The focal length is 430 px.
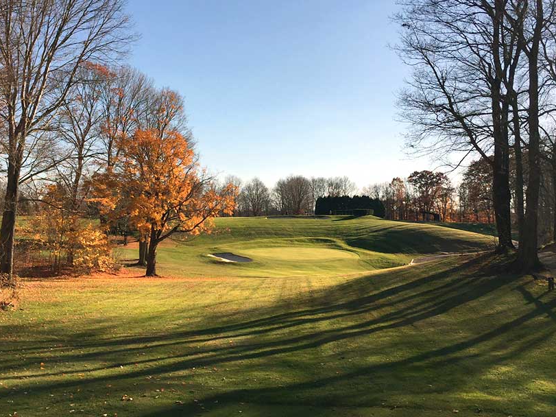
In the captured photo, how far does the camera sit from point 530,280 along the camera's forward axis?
13107 millimetres

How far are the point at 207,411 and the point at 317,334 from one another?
4.73 m

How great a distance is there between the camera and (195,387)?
6.48 metres

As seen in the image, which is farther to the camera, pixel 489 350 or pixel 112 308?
pixel 112 308

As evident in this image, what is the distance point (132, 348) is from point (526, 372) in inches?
283

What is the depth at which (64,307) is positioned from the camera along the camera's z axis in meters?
12.6

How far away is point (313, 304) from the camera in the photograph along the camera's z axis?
44.2 ft

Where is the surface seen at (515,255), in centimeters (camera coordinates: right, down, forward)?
(841, 166, 1546)

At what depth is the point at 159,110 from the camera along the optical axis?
100 feet

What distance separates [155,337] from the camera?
31.8 ft

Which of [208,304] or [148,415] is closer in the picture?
[148,415]

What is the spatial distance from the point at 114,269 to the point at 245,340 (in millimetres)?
19813

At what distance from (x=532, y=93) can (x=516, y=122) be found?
3.27ft

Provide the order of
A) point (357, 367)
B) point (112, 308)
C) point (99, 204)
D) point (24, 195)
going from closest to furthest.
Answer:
point (357, 367), point (112, 308), point (24, 195), point (99, 204)

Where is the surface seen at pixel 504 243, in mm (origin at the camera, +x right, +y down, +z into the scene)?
(8668, 1356, 16743)

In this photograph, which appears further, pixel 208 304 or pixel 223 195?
pixel 223 195

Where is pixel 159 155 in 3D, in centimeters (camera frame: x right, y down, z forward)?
(-670, -299, 2413)

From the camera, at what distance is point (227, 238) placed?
53.7 metres

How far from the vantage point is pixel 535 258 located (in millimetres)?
14125

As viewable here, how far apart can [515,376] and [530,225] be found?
864cm

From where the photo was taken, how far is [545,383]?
21.4 feet

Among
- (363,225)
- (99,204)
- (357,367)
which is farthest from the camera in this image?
(363,225)

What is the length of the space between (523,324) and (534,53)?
918cm
